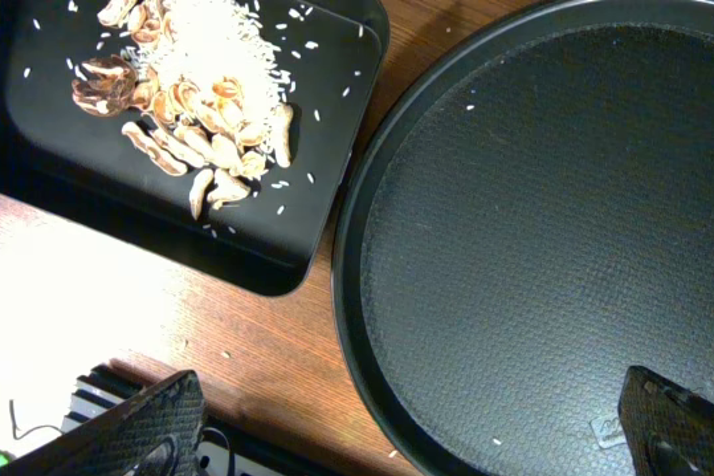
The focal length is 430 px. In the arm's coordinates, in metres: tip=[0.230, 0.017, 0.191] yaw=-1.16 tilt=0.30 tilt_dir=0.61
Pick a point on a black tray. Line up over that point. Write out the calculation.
Black tray: pixel (68, 166)
Spot straight below the gripper: (432, 242)
Error right in the image ≈ -0.257 m
Error up in the image ≈ 0.048 m
Image right, in the arm's axes = (cos(yaw), sin(yaw)) = (cos(-1.16), sin(-1.16)) = (0.399, -0.917)
Image up, in the arm's axes = (-sin(yaw), cos(yaw)) = (0.917, 0.399)
Move = error right * image right + error up * image up = -0.257 * (0.399, -0.917) + 0.048 * (0.917, 0.399) = (-0.059, 0.255) m
Target = tip + move = (0.230, 0.017) + (-0.059, 0.255) = (0.171, 0.272) m
Length of the move = sqrt((-0.059)^2 + 0.255^2) = 0.262 m
Lined up before moving (within 0.02 m)? 0.262 >= 0.02, so no
